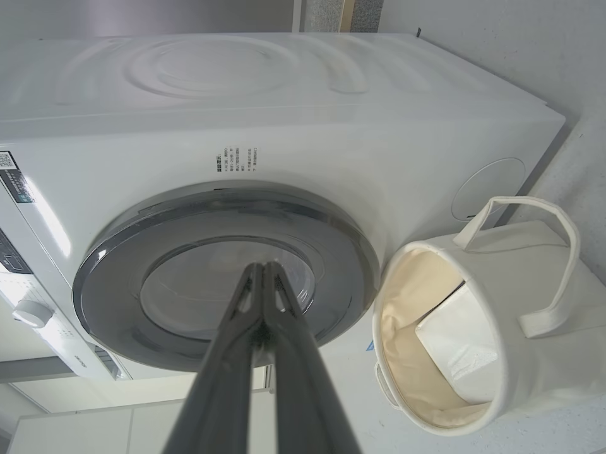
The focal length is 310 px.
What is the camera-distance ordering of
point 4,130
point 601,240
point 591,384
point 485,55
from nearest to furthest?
point 4,130
point 591,384
point 601,240
point 485,55

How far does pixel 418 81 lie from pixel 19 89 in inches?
22.53

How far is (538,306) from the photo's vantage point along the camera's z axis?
1.198 feet

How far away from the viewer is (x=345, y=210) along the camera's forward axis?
1.476ft

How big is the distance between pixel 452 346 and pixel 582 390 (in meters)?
0.22

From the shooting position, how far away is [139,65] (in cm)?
46.4

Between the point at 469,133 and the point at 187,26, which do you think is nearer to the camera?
the point at 469,133

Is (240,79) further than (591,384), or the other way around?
(240,79)

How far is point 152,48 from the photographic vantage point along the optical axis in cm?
54.7

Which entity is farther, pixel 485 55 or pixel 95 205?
pixel 485 55

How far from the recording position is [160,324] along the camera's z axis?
55.8 centimetres

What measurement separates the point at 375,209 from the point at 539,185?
0.848 feet

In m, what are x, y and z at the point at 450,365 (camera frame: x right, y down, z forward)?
(0.252, 0.239, 0.565)

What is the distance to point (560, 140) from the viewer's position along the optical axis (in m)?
0.47

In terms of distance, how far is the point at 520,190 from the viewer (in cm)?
51.9

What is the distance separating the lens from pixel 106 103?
13.79 inches

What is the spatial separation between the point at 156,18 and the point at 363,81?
33.60 inches

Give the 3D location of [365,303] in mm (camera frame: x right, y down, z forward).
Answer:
(103, 129, 540)

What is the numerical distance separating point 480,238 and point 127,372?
0.74 meters

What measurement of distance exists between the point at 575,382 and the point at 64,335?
79.2 cm

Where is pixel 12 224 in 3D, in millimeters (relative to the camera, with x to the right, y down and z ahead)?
(-373, -3, 351)

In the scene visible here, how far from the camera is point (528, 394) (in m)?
0.33

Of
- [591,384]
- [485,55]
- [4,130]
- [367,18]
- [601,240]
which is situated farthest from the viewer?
[367,18]
